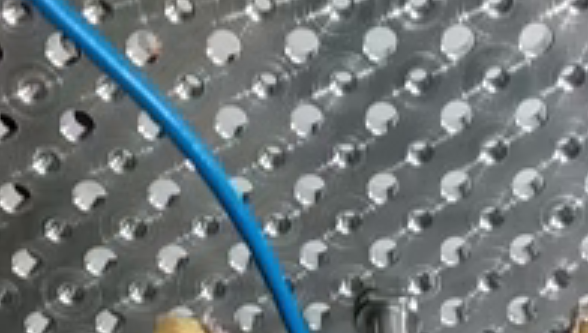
Query: camera to the point at (586, 166) distance pls
[m] Tell me briefly.
Result: The estimated depth of the point at (586, 166) from the camera is 0.24 m.
Query: For this image, determine the depth of the point at (490, 166). [m] Tell me briefly.
Result: The point at (490, 166) appears at a camera distance of 0.24 m.
Query: Quick check: how far is the point at (61, 301) from the point at (514, 304) (m)? Tell me briefly.
Result: As the crow flies, the point at (61, 301) to the point at (514, 304) is 0.13 m.
Query: What's the spatial distance between the point at (583, 88) and the point at (85, 217) (m)? Tell me briefly.
Result: From the point at (583, 88) to the point at (85, 217) it is 0.14 m.
Query: The point at (583, 88): more than 0.1 m from the lens or not?
Result: yes
Query: Give the 3D distance separating the point at (586, 166) and the point at (490, 166). [m] Tell me briefly.
Result: distance from the point at (586, 166) to the point at (490, 166) is roughly 0.03 m
Query: Guess how far the point at (397, 136) is from the lens. [m] Tell me briefly.
Result: From where the picture was taken, the point at (397, 136) is about 0.24 m away.
Query: What distance separates the point at (61, 301) from the camera (m)? Tell me briefly.
Result: The point at (61, 301) lies at roughly 0.27 m from the camera.
